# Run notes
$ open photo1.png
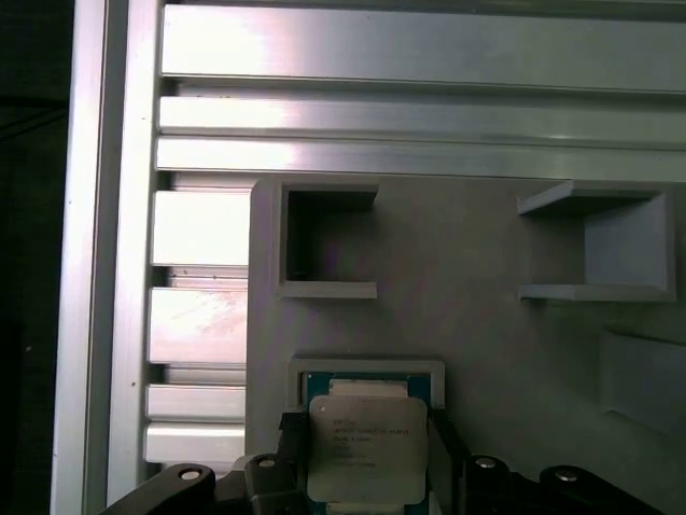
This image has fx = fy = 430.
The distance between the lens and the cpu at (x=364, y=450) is 0.150 m.
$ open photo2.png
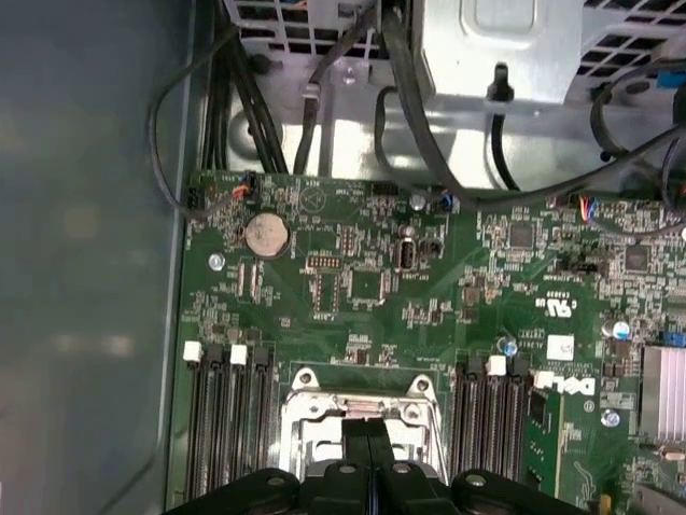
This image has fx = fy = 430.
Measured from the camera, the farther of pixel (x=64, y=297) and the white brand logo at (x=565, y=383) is the white brand logo at (x=565, y=383).
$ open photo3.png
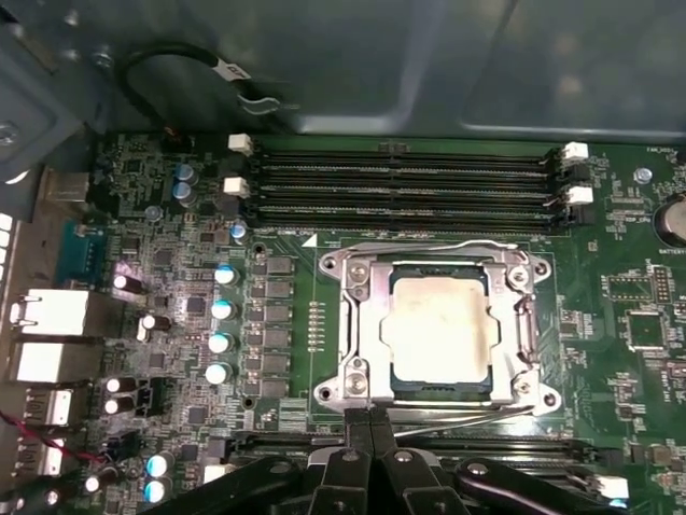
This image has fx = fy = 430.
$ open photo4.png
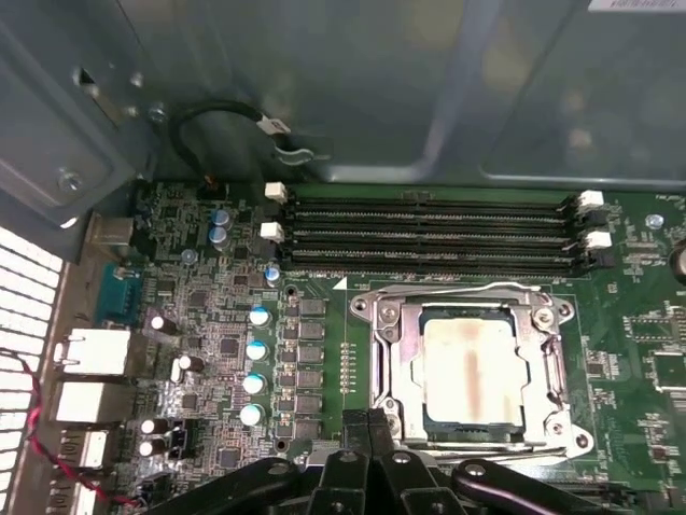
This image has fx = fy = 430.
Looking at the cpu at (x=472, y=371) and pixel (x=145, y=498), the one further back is the cpu at (x=472, y=371).
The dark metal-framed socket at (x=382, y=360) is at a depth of 0.184 m.
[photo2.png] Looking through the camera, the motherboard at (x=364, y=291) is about 0.205 m away.
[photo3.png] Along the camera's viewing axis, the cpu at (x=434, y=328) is 0.177 m out.
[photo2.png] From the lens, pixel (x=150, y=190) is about 0.170 m away.
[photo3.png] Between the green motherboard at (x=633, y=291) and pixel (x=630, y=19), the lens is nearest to pixel (x=630, y=19).
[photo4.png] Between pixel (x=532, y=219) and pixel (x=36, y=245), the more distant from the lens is pixel (x=532, y=219).
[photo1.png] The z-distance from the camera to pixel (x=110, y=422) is 0.172 m.
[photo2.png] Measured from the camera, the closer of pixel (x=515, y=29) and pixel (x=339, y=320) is pixel (x=515, y=29).
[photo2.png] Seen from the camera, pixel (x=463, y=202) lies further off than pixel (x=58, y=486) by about 0.063 m.
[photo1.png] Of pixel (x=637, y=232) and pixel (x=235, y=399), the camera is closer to pixel (x=637, y=232).
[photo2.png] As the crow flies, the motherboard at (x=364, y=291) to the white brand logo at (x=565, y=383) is 0.108 m.
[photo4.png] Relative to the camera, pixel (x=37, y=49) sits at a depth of 0.111 m.
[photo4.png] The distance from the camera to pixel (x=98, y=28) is 0.127 m.
